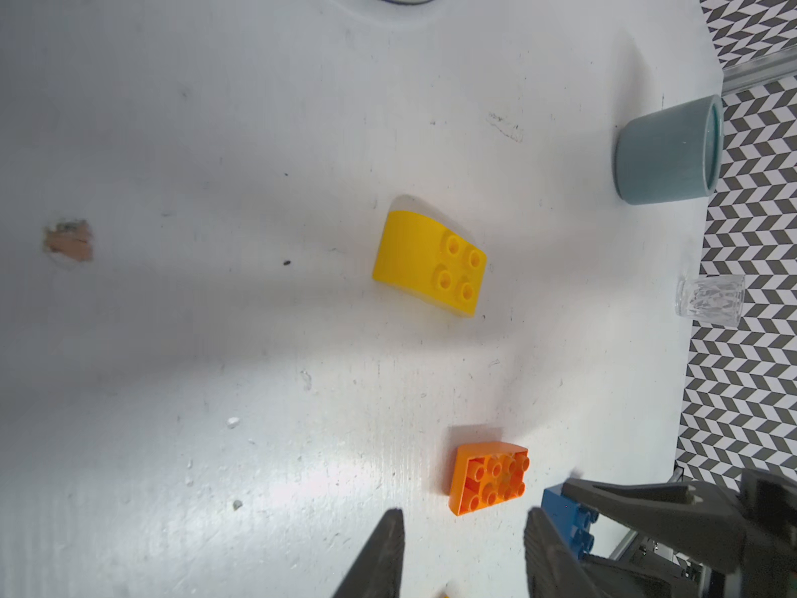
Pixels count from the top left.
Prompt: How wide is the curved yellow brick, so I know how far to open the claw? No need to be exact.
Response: Roughly 35 mm.

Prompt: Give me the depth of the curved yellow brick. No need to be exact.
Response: Roughly 162 mm.

